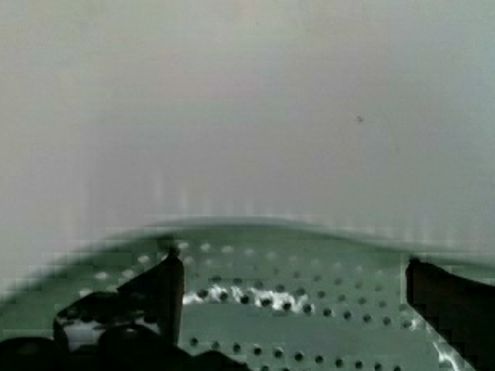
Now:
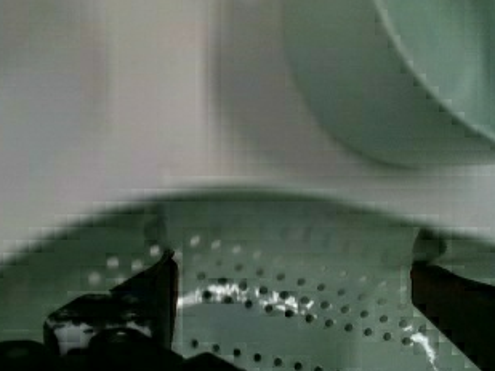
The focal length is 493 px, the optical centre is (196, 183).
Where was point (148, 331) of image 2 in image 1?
on the gripper
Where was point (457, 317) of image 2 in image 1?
on the gripper
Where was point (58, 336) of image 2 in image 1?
on the gripper
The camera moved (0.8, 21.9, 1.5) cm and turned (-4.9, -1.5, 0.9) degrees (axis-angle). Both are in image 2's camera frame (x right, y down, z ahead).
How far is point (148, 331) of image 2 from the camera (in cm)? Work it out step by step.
In image 1: it moves with the camera, so can't triangulate
Estimated depth ≈ 10.7 cm
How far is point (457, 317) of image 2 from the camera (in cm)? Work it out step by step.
In image 1: it moves with the camera, so can't triangulate
Estimated depth ≈ 14.4 cm
